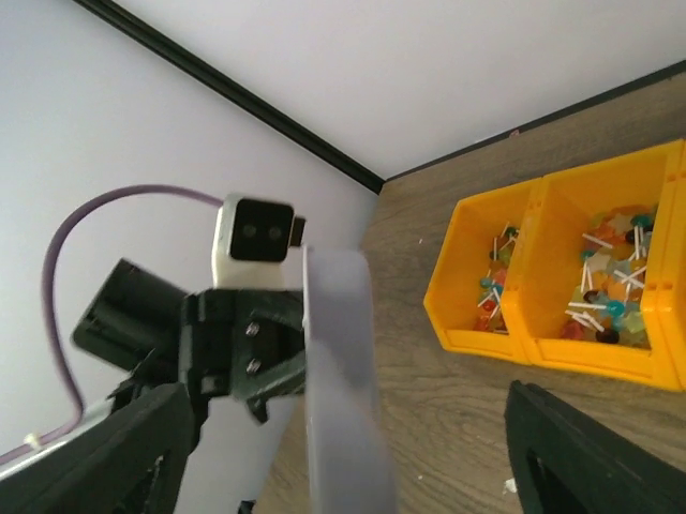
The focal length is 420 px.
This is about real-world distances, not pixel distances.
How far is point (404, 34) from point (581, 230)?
1.166 feet

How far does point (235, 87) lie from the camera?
0.838 m

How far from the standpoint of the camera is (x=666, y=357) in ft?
0.926

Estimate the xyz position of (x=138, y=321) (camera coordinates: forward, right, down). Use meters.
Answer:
(0.295, -0.143, 0.046)

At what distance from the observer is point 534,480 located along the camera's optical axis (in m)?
0.083

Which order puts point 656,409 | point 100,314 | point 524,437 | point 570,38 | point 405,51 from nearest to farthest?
point 524,437
point 100,314
point 656,409
point 570,38
point 405,51

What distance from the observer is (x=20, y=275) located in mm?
669

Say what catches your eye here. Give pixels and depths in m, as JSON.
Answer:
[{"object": "small mixed-colour wrapped candies", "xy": [605, 289], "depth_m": 0.382}]

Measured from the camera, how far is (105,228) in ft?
2.406

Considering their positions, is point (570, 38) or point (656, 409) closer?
point (656, 409)

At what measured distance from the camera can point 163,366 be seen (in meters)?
0.316

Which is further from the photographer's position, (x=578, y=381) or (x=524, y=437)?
(x=578, y=381)

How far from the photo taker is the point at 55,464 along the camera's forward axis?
6.0cm

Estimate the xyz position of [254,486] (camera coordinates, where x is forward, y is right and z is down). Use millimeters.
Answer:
(828, -172, 459)

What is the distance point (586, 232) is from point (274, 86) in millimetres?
617

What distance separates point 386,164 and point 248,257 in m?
0.691

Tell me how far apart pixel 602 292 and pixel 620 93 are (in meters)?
0.287

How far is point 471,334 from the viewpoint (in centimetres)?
44.9
